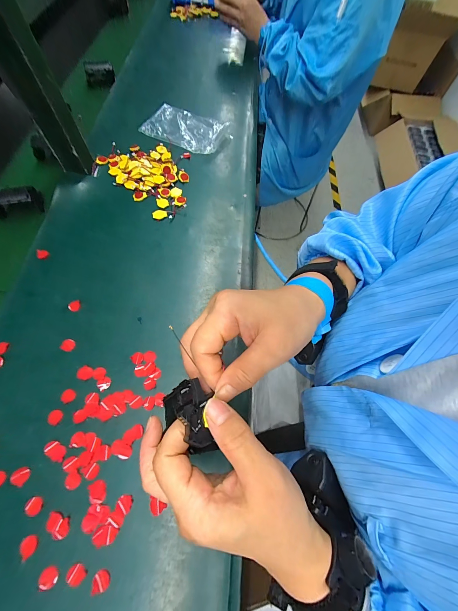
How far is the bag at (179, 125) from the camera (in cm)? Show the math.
Opposite edges: (150, 117), (230, 141)
True span ≈ 18.3 cm
Span in the image = sqrt((230 - 150)^2 + (141 - 117)^2) = 84 px
Focal length ≈ 250 px
Depth = focal length * true span / span in the image = 250 * 18.3 / 84 = 54.5 cm
